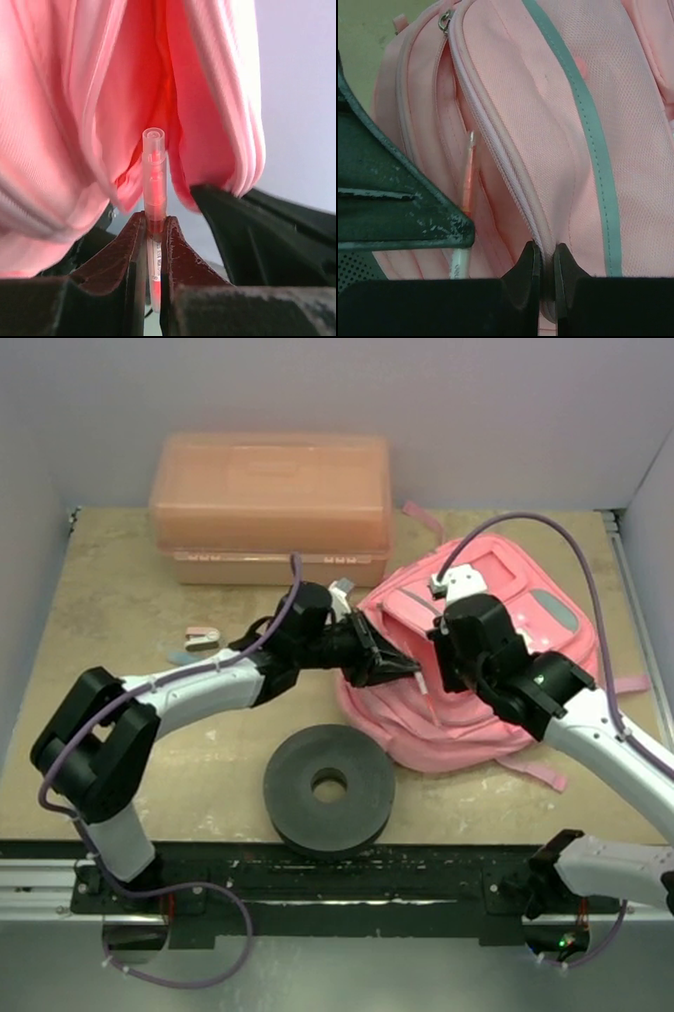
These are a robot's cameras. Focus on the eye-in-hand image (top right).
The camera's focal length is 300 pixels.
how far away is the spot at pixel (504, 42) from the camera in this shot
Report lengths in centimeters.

I'd estimate 17.4 centimeters.

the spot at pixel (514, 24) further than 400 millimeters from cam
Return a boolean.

false

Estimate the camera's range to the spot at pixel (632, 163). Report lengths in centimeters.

20.0 centimeters.

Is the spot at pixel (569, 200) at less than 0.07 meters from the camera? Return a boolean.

false

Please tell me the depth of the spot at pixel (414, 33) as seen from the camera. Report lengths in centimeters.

It's 18.0 centimeters away.

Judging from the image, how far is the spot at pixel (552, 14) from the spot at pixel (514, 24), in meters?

That's roughly 0.032 meters.

